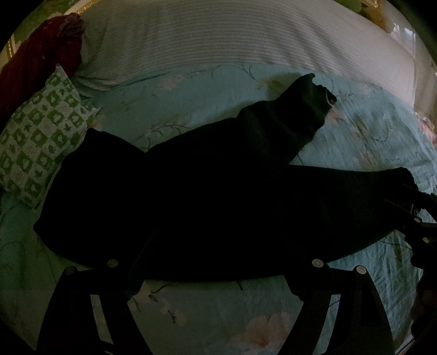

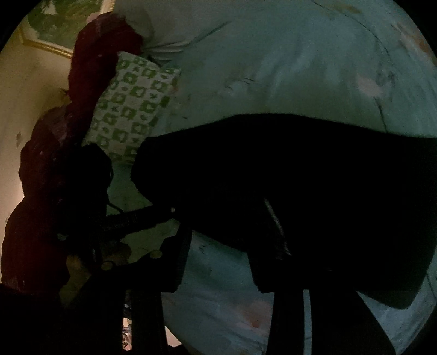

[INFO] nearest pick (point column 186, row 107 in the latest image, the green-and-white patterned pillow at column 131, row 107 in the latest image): Point column 186, row 107 in the latest image.
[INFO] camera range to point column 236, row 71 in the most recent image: 0.254 metres.
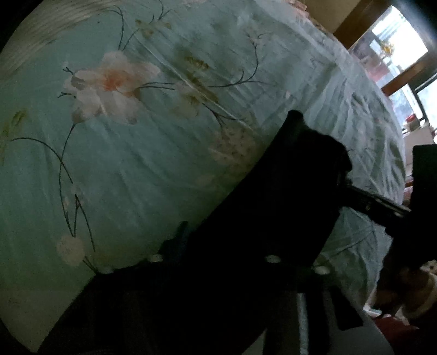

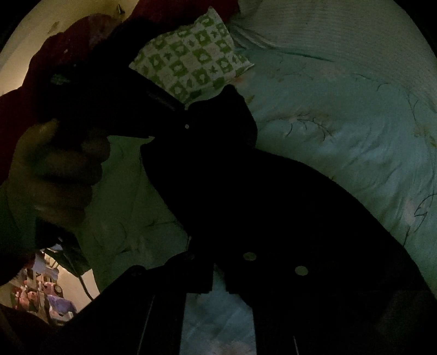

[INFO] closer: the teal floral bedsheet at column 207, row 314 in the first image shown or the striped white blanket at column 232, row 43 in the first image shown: The teal floral bedsheet.
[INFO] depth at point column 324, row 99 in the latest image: 0.304 metres.
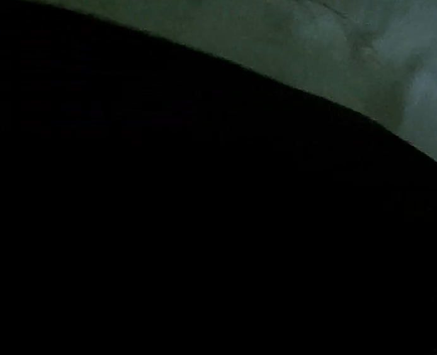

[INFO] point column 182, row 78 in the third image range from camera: 0.169 metres.
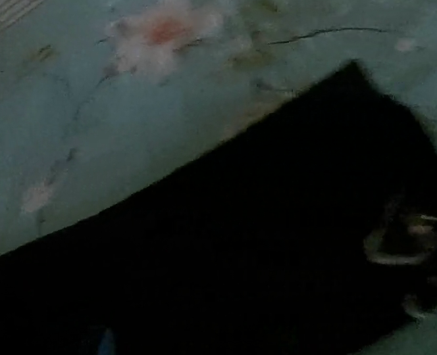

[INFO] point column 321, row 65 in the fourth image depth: 0.284 metres.
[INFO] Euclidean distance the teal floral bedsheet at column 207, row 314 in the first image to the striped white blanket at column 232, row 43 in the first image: 0.552 metres.
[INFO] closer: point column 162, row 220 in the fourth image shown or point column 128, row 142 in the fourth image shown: Point column 162, row 220 in the fourth image shown.
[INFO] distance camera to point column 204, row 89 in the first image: 0.360 metres.
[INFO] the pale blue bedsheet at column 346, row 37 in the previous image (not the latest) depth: 0.233 metres.
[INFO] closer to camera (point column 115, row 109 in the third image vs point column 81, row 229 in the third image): Point column 81, row 229 in the third image.
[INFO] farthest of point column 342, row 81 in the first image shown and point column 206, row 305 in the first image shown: Point column 342, row 81 in the first image shown.
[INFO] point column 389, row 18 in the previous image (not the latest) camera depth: 0.256 metres.
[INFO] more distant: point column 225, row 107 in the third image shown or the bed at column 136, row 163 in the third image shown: Point column 225, row 107 in the third image shown.
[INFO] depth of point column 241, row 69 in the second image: 0.248 metres.
